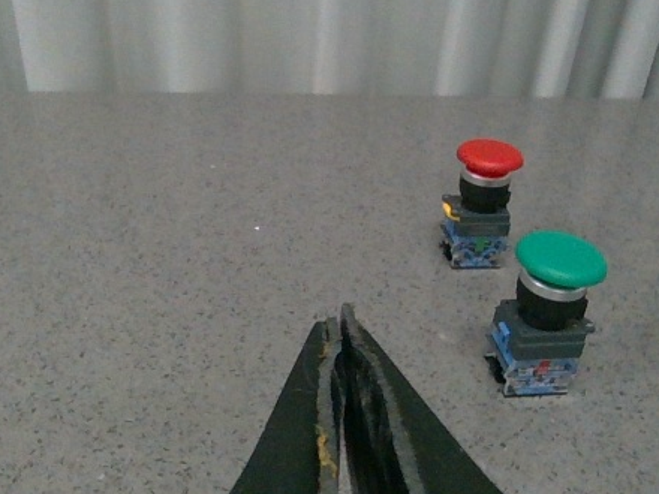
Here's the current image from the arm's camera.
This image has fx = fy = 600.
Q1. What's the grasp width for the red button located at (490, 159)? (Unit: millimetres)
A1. Around 37 millimetres across.

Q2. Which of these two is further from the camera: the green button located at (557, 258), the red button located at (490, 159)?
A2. That's the red button.

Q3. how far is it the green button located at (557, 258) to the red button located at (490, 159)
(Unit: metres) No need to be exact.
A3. Looks like 0.10 metres.

